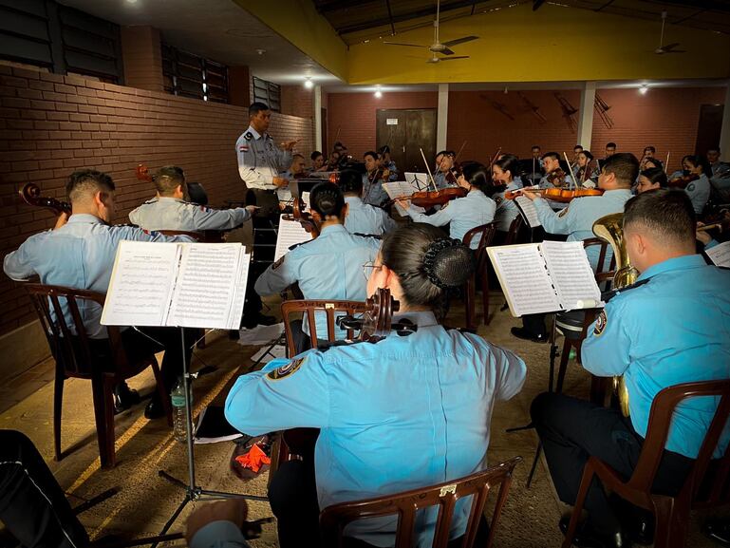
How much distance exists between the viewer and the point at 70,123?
3.63 meters

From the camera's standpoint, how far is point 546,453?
179 cm

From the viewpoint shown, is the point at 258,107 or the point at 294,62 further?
the point at 294,62

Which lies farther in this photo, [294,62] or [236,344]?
[294,62]

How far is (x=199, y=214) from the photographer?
3.26m

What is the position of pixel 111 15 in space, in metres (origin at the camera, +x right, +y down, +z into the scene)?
(-2.39, -2.43, 4.68)

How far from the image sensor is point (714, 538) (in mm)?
1752

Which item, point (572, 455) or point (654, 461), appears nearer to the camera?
point (654, 461)

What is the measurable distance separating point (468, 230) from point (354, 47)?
7.76 m

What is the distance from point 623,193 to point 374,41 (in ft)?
27.2

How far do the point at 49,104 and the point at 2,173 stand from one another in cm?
73

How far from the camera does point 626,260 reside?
84.0 inches

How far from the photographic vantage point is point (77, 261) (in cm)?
218

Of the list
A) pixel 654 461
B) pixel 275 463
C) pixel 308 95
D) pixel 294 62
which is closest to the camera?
pixel 654 461

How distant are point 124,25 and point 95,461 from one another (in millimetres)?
4656

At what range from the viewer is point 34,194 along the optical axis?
232 centimetres

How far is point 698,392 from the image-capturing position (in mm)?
1210

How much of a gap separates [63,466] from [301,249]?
1.40 metres

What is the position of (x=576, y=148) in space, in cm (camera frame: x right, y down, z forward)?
(355, -210, 833)

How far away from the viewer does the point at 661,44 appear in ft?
31.2

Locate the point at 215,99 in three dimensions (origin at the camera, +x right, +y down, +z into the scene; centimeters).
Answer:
(-223, -260, 738)

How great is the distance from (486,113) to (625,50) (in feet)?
11.7

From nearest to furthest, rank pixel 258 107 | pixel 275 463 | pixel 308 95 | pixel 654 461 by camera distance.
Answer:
pixel 654 461
pixel 275 463
pixel 258 107
pixel 308 95
